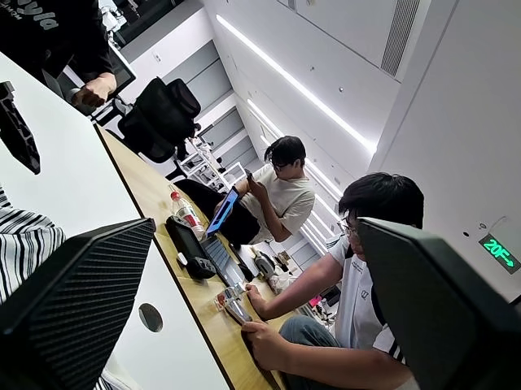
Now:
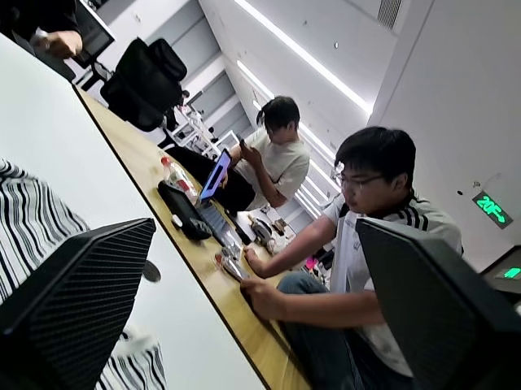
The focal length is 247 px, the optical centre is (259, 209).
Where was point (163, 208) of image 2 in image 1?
[169, 245]
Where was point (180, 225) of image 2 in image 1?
[185, 263]
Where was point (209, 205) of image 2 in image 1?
[214, 240]
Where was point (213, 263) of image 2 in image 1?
[215, 304]
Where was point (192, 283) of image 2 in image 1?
[192, 326]
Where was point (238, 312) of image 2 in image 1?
[238, 361]
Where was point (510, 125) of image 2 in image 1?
[514, 170]
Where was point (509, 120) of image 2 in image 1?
[512, 165]
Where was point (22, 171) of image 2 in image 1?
[38, 215]
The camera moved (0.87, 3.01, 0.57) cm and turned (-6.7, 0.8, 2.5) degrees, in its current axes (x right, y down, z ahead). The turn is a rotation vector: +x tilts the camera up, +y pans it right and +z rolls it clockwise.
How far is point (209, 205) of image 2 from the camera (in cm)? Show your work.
Same point in image 1: (214, 240)
Lens distortion: small
Without the rotation = (214, 240) rotated by (6.7, -0.8, -2.5) degrees = (212, 213)
Disparity in y = 213 − 205 = 8 px, too small to triangulate
Depth ≈ 103.7 cm
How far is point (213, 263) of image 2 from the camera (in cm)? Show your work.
Same point in image 1: (215, 304)
Lens distortion: small
Without the rotation = (215, 304) rotated by (6.7, -0.8, -2.5) degrees = (217, 274)
Disparity in y = 274 − 263 = 11 px
Pixels from centre = 274 − 209 = 65 px
Depth = (focal length × move down − pixels from centre × move ahead) / disparity = (247 × 3.01 − 65 × 0.57) / 11 = (743.47 − 37.05) / 11 = 706.42 / 11 = 64.2 cm
